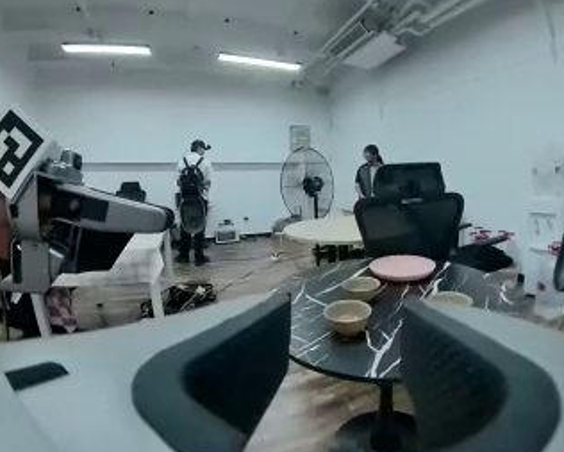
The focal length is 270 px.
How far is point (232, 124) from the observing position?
4.842 meters

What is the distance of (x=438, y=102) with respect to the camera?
2.636m

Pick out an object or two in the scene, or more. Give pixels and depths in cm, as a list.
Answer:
- table (381, 331): 61.7 cm

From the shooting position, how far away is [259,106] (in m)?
4.907

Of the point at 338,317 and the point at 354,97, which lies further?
the point at 354,97

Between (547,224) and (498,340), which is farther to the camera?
(547,224)

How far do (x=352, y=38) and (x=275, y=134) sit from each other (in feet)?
8.442

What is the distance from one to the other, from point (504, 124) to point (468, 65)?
2.732 ft

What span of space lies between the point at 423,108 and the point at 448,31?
102.2 cm

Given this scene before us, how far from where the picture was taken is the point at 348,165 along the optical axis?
4.750 m

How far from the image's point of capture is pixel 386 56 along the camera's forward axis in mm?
3073

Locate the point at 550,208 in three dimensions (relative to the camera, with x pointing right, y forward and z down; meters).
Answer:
(2.097, 1.504, -0.036)

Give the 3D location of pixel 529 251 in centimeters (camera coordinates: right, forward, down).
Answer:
(202.8, 171.4, 31.4)

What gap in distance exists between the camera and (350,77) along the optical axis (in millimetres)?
4382

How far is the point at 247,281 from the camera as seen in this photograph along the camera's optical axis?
10.285ft

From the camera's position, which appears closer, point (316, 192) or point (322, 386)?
point (322, 386)

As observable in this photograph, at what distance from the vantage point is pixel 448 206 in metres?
1.074

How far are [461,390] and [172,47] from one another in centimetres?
515.1
